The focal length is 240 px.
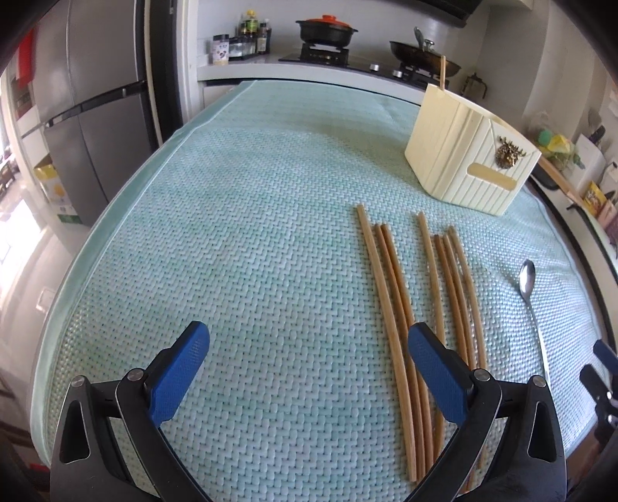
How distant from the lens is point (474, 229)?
235 millimetres

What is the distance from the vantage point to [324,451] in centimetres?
10.0

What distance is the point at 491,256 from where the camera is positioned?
21.4 cm

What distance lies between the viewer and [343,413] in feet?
0.38

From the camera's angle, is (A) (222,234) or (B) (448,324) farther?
(A) (222,234)

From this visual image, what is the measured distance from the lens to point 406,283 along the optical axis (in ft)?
0.59

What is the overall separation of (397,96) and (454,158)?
1.790ft

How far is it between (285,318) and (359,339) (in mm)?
51

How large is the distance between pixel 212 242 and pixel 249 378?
111 millimetres

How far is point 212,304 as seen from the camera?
0.15 m

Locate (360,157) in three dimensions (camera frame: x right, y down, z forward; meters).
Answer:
(0.072, -0.133, 0.300)

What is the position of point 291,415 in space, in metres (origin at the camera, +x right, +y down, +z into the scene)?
(-0.009, 0.090, 0.112)

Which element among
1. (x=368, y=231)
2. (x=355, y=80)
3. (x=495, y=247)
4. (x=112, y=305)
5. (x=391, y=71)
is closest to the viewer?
(x=112, y=305)

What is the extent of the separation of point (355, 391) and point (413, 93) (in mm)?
796

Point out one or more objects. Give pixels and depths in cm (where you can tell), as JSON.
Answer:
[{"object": "fridge", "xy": [85, 115]}, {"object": "pale green woven mat", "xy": [231, 231], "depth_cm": 19.3}]

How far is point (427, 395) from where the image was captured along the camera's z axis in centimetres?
12.1

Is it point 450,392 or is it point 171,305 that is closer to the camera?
point 450,392

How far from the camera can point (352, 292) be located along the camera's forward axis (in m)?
0.17
